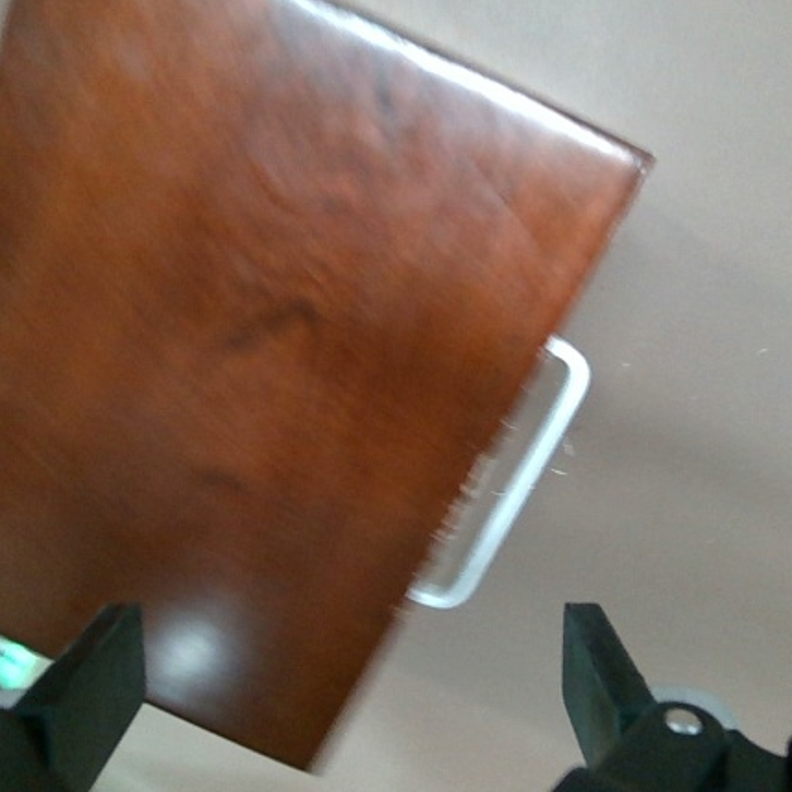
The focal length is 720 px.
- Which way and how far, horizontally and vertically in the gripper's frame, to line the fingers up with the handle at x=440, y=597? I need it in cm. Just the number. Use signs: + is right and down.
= [4.2, 16.2]
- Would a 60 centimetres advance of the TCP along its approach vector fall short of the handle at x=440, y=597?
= No
